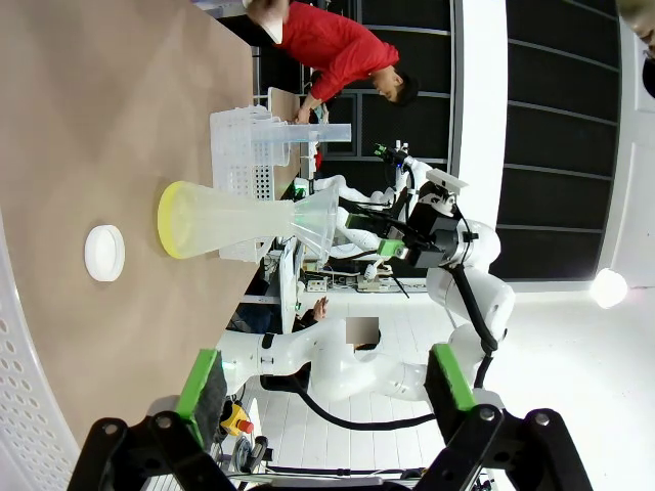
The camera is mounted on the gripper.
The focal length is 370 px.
How far is pixel (621,198) from me, looking through this camera? [meters] 4.12
Okay, the flask at (230,219) versus pixel (562,146): which one's closer to the camera? flask at (230,219)
Pixel (349,172) — depth? [meters] 4.67
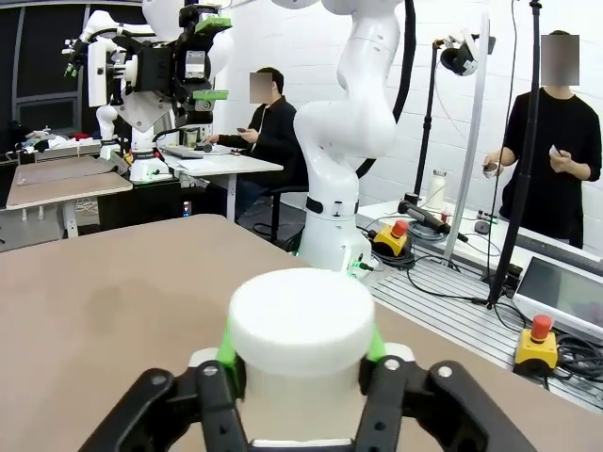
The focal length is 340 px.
How far is the white cap at (301,325) from me, looking through this camera? [meters] 0.11
Okay, pixel (556,307) versus pixel (48,406): which one's closer to the camera? pixel (48,406)
Pixel (397,72) — depth? [meters] 2.58
